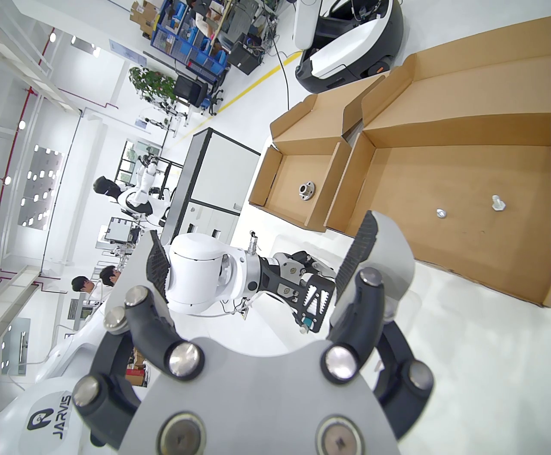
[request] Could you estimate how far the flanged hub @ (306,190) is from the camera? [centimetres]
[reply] 57 centimetres
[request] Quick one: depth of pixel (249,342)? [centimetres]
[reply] 66 centimetres
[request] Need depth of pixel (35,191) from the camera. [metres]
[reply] 4.56 metres
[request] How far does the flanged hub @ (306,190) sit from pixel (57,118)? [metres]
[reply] 6.97 metres
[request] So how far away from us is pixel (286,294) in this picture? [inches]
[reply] 11 inches
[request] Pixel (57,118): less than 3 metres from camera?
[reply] no
